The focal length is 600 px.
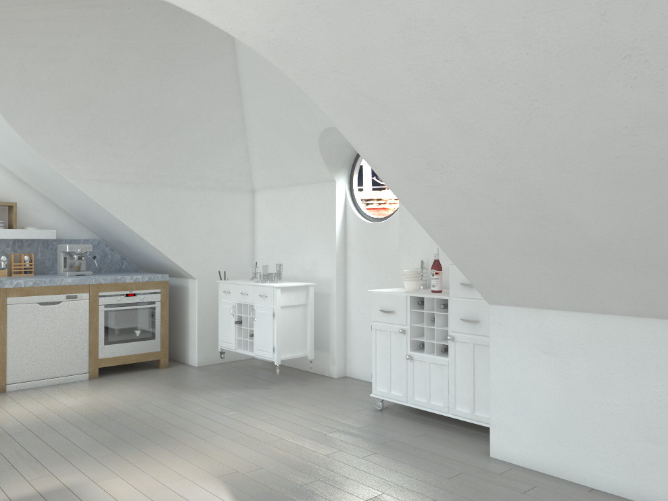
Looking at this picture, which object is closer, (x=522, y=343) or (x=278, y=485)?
(x=278, y=485)

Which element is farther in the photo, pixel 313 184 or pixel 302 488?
pixel 313 184

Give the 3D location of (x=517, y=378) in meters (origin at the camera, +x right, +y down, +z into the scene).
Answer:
(1.06, 0.73, 3.47)

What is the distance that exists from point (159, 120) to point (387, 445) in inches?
135

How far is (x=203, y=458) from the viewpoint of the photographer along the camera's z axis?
360 centimetres

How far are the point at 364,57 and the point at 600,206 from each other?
3.64ft

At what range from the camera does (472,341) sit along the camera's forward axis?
3.93 meters

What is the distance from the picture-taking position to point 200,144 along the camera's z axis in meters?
5.78

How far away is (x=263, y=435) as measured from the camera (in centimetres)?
403

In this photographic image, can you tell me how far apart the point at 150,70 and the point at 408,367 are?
3086 millimetres

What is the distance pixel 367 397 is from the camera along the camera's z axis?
5.01 meters

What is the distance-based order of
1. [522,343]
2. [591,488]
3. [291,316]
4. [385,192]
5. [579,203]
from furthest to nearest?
[385,192] > [291,316] > [522,343] > [591,488] > [579,203]

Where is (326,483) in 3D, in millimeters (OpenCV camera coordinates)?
(-38, 1238, 3225)

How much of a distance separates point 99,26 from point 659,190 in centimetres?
370

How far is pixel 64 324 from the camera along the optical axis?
18.2 feet

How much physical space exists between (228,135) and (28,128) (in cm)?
174

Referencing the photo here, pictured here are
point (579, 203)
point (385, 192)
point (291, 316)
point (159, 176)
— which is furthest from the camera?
point (385, 192)

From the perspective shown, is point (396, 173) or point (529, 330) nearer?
point (396, 173)

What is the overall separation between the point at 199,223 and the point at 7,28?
278 centimetres

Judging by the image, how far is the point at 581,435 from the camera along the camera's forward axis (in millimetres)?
3187

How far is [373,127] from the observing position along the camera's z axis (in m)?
2.64

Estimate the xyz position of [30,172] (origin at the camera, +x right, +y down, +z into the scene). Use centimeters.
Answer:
(-293, -75, 577)

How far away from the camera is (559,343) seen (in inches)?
129
